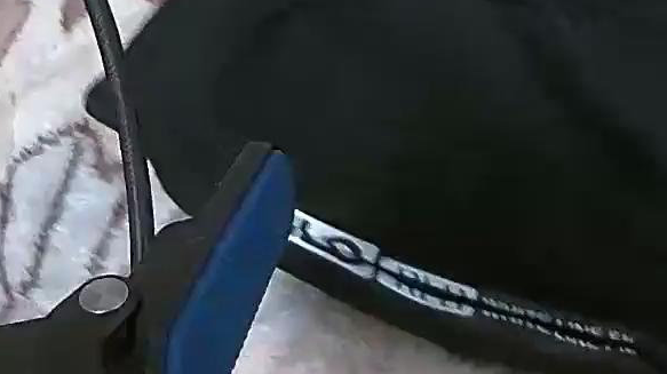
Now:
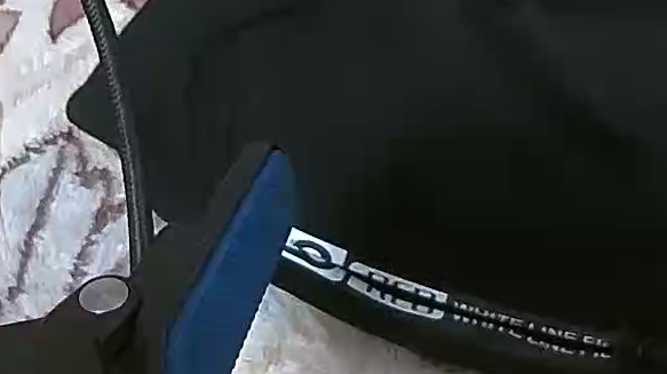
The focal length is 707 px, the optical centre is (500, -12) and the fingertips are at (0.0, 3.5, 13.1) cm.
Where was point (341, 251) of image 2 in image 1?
[372, 247]
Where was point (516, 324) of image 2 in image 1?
[544, 320]
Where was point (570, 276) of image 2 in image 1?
[591, 274]
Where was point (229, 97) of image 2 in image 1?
[251, 91]
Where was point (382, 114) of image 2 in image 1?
[414, 113]
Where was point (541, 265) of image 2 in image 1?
[567, 263]
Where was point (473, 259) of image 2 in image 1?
[498, 256]
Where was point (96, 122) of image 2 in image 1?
[120, 116]
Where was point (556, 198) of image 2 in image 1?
[581, 198]
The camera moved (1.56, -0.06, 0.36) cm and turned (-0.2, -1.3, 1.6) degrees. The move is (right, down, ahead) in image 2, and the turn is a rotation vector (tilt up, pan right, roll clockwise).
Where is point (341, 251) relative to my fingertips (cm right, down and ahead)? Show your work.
Match in image 1: (372, 247)
Lens distortion: large, but it mostly cancels out here
Without the rotation = (372, 247) rotated by (0.2, 1.3, -1.6) degrees = (396, 246)
Shift in x = 396 - 341 = 55 px
Pixels from centre = 396 - 500 = -104 px
Depth = (focal length * move right - pixels from centre * move ahead) / shift = (707 * 1.56 - (-104) * 0.36) / 55 = (1102.92 - (-37.44)) / 55 = 1140.36 / 55 = 20.7 cm
Right of the camera ≈ -5.0 cm
Down from the camera ≈ 8.2 cm
Offset = (right, down, depth) - fingertips = (-5.0, 8.2, 20.7) - (0.0, 3.5, 13.1) = (-5.0, 4.7, 7.6) cm
Would the fingertips close on that exact spot? no
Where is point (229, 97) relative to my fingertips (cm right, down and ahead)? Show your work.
Match in image 1: (251, 91)
Lens distortion: too large to triangulate
Depth by eye ≈ 22.0 cm
Right of the camera ≈ -9.0 cm
Down from the camera ≈ 3.6 cm
Offset = (right, down, depth) - fingertips = (-9.0, 3.6, 22.0) - (0.0, 3.5, 13.1) = (-9.0, 0.1, 8.9) cm
Would the fingertips close on that exact spot? no
